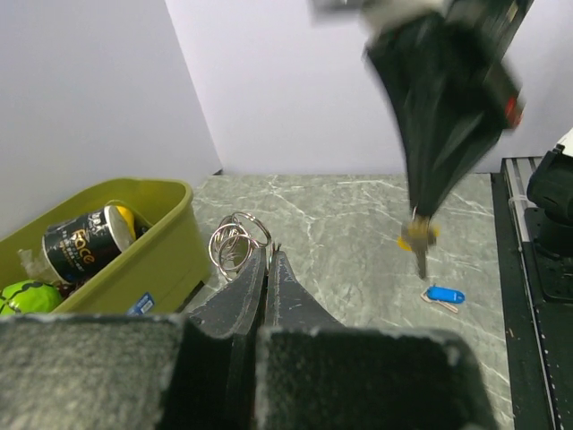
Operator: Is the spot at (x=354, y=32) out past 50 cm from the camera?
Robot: Yes
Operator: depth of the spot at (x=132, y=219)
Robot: About 66.5 cm
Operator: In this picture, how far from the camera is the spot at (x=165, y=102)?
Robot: About 82.3 cm
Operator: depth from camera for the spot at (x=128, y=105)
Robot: About 73.7 cm
